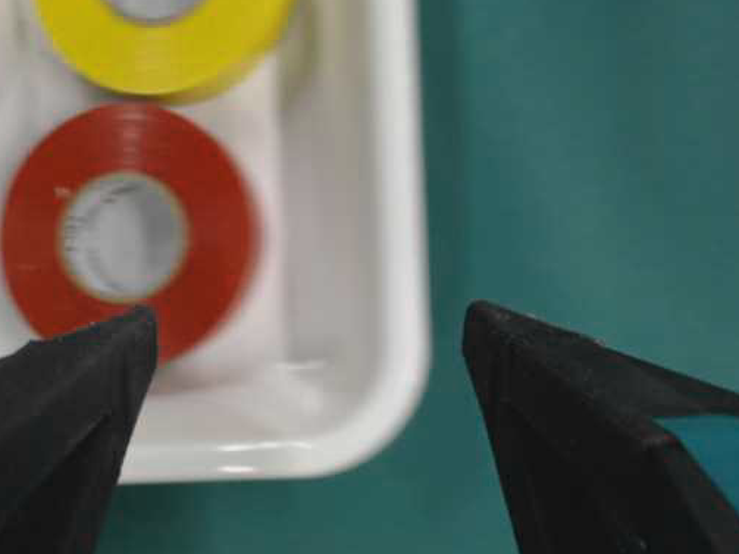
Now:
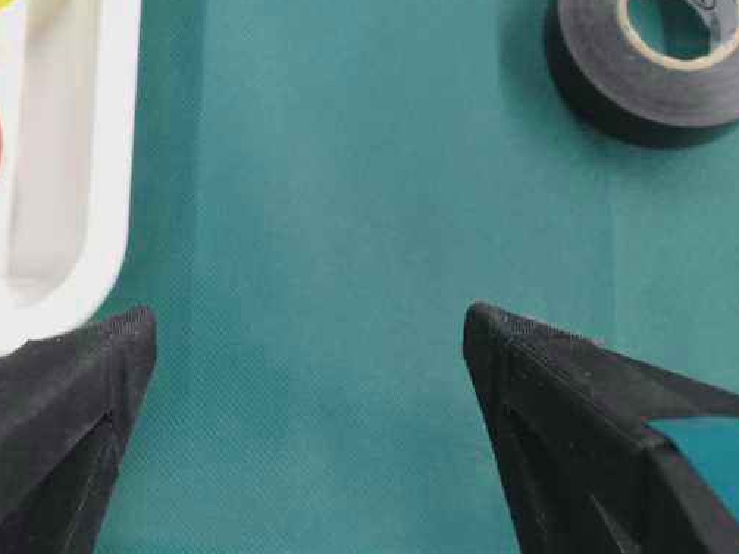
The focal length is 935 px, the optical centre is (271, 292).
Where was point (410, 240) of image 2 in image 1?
[704, 289]
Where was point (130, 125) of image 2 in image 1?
[419, 230]
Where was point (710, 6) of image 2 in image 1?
out of view
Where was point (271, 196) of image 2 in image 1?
[549, 254]
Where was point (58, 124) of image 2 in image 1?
[321, 197]
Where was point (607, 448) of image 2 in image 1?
on the gripper
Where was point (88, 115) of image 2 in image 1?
[374, 221]
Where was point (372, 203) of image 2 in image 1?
[659, 253]
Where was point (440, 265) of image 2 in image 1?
[738, 314]
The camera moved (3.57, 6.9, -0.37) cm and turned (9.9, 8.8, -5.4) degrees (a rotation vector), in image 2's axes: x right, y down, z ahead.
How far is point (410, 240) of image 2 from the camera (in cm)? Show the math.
In image 1: (704, 289)
Lens distortion: small
With the camera's turn undone = (704, 289) rotated by (-9.9, -8.8, 5.4) degrees = (537, 481)
Disparity in y = 481 - 240 = 241 px
Pixels from centre = 481 - 292 = 189 px
Depth = (focal length * move down - pixels from centre * move ahead) / disparity = (935 * 6.9 - 189 * (-0.37)) / 241 = (6451.5 - (-69.93)) / 241 = 6521.43 / 241 = 27.1 cm
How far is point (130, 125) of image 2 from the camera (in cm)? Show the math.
In image 1: (419, 230)
Lens distortion: small
With the camera's turn undone = (419, 230) rotated by (-9.9, -8.8, 5.4) degrees = (272, 399)
Disparity in y = 399 - 125 = 274 px
Pixels from centre = 399 - 292 = 107 px
Depth = (focal length * move down - pixels from centre * move ahead) / disparity = (935 * 6.9 - 107 * (-0.37)) / 274 = (6451.5 - (-39.59)) / 274 = 6491.09 / 274 = 23.7 cm
